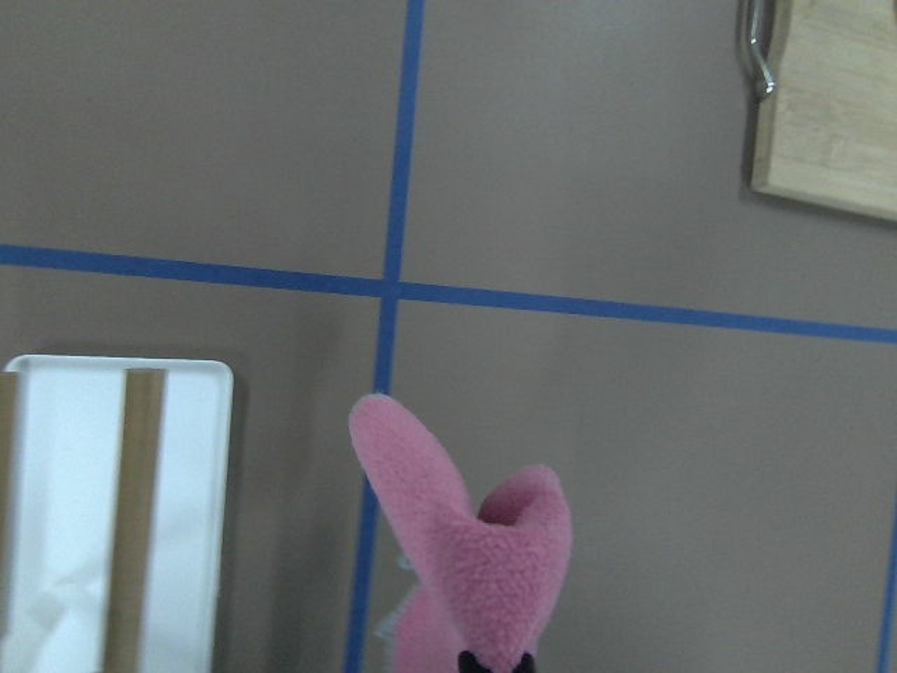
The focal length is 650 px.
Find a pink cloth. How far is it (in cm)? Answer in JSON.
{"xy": [491, 568], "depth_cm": 14.5}
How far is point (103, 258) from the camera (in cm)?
33.5
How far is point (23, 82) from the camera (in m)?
0.324
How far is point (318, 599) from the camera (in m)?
0.370
